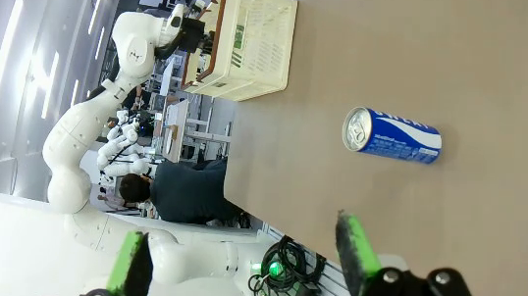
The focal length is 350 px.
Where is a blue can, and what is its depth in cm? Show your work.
Location: (393, 134)
Edges: (388, 157), (396, 116)
Apparent size = √((396 - 388)² + (157 - 116)²) = 42 px
Real size ≈ 5.0 cm
Distance = focal length × real size / apparent size = 350 × 5.0 / 42 = 41.7 cm
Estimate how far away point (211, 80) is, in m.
0.93
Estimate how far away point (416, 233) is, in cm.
43.5
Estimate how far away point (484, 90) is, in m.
0.37
